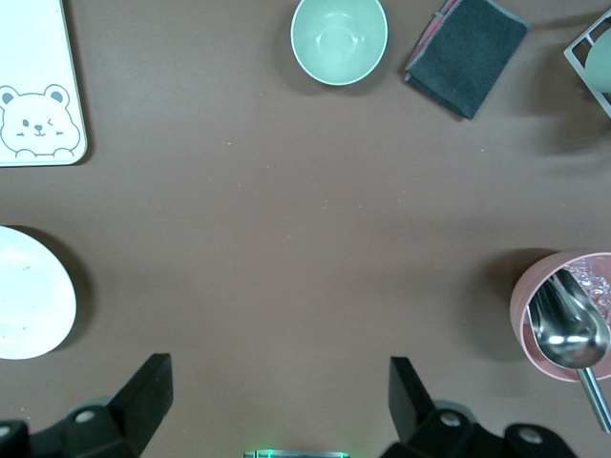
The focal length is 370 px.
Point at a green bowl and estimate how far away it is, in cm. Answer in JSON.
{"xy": [338, 35], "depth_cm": 49.5}
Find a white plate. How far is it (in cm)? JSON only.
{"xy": [36, 290], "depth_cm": 58.8}
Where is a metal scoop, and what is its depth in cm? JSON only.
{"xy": [571, 331], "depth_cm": 54.0}
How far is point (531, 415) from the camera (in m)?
0.650
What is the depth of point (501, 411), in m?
0.649
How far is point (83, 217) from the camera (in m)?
0.571
